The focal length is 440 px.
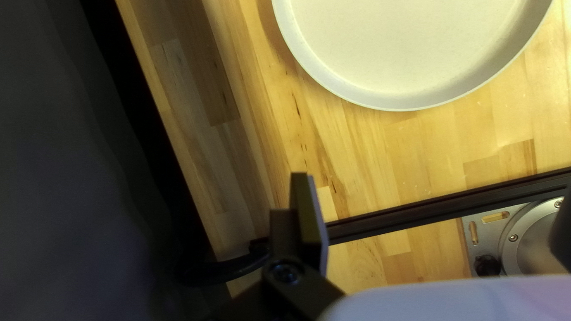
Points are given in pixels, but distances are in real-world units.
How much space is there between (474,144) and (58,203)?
16.88 inches

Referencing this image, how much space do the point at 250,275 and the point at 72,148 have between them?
9.87 inches

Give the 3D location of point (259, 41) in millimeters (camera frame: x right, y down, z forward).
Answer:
(-27, -118, 447)

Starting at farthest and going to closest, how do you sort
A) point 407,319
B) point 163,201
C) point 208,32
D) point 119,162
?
point 163,201 > point 119,162 > point 208,32 > point 407,319

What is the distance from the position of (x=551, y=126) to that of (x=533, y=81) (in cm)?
5.2

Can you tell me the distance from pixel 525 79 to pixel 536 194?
0.395 feet

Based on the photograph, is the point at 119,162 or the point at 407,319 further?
the point at 119,162

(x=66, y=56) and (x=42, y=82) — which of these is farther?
(x=66, y=56)

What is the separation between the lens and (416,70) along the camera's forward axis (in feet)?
1.47

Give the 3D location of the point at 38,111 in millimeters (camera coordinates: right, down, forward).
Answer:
(-251, -50, 436)

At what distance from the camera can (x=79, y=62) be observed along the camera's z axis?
0.52m

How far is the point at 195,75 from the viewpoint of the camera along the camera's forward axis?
0.46 m

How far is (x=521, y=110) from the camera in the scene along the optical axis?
1.503 ft

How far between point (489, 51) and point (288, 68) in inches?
7.57

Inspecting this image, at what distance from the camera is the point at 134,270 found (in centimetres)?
51.2

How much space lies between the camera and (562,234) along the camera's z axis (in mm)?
150

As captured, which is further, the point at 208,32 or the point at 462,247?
the point at 462,247

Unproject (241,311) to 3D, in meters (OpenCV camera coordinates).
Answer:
(-0.010, 0.034, 0.097)

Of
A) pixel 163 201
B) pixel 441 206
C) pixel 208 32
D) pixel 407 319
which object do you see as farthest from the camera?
pixel 163 201

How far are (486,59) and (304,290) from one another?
413 millimetres

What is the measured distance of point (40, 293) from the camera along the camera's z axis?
0.38 metres

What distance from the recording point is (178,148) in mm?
484

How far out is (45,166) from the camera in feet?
1.40
